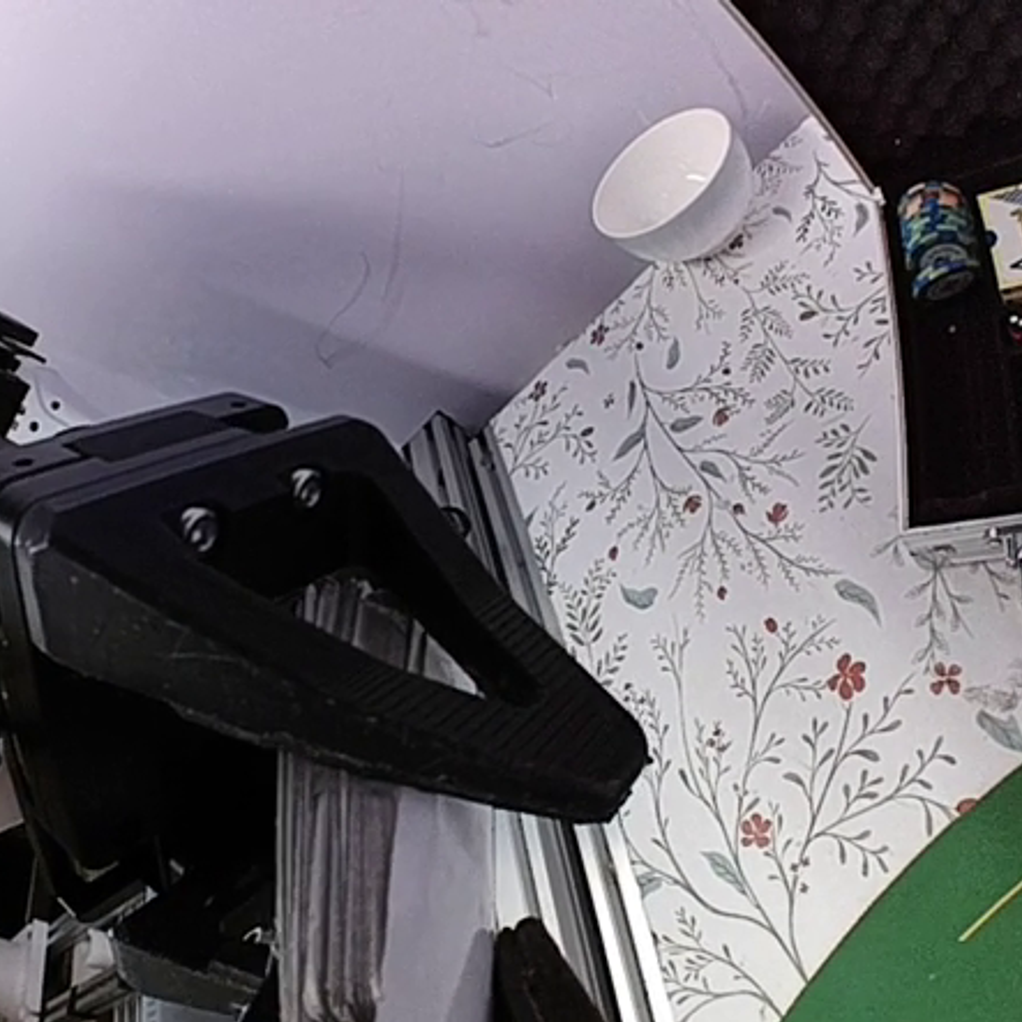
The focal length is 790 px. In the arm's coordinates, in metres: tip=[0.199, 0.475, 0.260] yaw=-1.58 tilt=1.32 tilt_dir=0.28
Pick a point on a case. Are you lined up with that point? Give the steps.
Case: pixel (970, 93)
Spot straight below the gripper: (918, 992)
Error right in the image ~ 0.227 m
Error up in the image ~ 0.318 m
Image right, in the arm's axes = (cos(yaw), sin(yaw)) = (cos(-1.58), sin(-1.58)) = (-0.009, -1.000)
Image up, in the arm's axes = (-sin(yaw), cos(yaw)) = (1.000, -0.009)
Move = error right * image right + error up * image up = 0.227 * (-0.009, -1.000) + 0.318 * (1.000, -0.009) = (0.316, -0.230) m
Goal = tip + move = (0.199, 0.475) + (0.316, -0.230) = (0.515, 0.245) m
Distance to move = sqrt(0.316**2 + (-0.230)**2) = 0.391 m
Lined up (within 0.02 m)? 0.391 >= 0.02, so no
